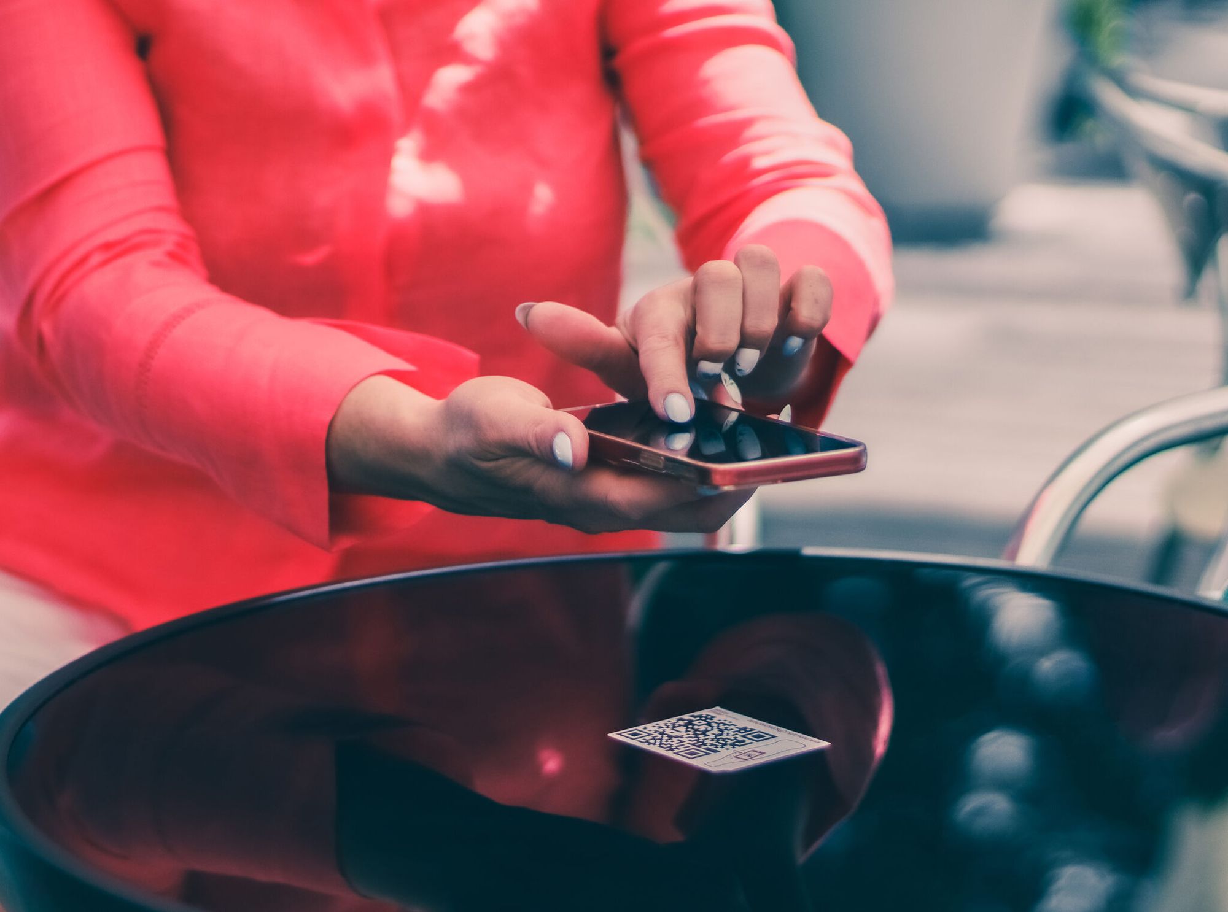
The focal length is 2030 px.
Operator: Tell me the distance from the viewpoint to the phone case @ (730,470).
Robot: Depth: 82.8 cm.
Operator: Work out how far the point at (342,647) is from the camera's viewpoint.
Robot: Close to 98.5 cm.
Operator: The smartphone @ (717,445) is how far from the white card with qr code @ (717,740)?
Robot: Roughly 12.8 cm.
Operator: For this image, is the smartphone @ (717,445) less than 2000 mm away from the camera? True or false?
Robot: true
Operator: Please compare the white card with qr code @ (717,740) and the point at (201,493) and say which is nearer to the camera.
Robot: The white card with qr code @ (717,740).
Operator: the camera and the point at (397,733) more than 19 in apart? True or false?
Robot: true
